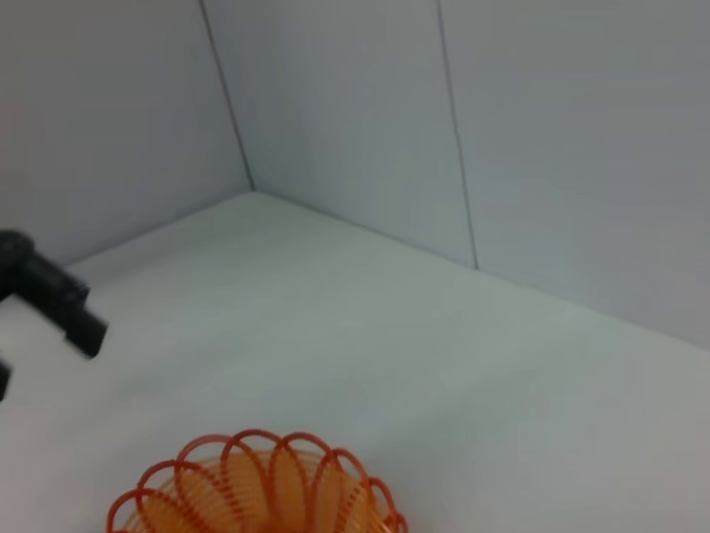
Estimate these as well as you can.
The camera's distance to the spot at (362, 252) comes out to 74.3 centimeters.
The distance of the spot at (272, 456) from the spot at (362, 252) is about 33.6 centimeters.
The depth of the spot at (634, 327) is 53.4 centimeters.
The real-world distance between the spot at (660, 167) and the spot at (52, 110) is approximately 60.9 centimeters.
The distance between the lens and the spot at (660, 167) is 46.9 centimeters.
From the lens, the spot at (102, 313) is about 74.9 centimeters away.
